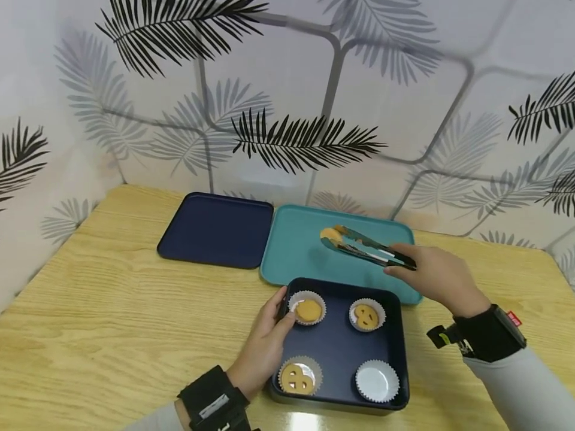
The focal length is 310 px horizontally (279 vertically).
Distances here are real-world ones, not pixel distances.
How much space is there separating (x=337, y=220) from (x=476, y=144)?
30.7cm

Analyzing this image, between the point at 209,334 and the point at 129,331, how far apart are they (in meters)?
0.11

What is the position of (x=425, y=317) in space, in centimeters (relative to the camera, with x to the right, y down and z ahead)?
(24.3, 19.9, 52.1)

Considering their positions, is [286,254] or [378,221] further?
[378,221]

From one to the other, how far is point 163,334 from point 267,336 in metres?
0.17

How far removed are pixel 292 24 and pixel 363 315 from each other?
0.49 m

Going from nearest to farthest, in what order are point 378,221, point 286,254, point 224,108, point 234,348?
point 234,348 < point 224,108 < point 286,254 < point 378,221

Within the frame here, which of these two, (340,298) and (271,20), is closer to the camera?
(271,20)

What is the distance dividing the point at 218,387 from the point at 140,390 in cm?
12.8

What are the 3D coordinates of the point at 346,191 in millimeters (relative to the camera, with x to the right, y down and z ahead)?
(123, -55, 630)

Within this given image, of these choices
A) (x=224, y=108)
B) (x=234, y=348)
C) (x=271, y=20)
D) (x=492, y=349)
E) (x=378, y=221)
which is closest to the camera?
(x=492, y=349)

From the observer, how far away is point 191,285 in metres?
0.54

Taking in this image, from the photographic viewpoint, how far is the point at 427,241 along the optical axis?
26.19 inches

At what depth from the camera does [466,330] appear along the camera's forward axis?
0.36 m

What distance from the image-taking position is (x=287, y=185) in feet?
2.11

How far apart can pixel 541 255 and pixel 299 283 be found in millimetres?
592

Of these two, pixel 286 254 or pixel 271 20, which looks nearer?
pixel 271 20

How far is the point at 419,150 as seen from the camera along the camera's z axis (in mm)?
520

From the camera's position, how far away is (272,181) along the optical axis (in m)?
0.64

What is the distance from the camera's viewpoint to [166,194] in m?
0.69

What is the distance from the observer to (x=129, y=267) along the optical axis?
1.821ft

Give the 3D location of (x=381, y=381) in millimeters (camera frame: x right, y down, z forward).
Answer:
(133, 261, 425)

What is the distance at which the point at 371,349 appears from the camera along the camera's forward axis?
47.5cm
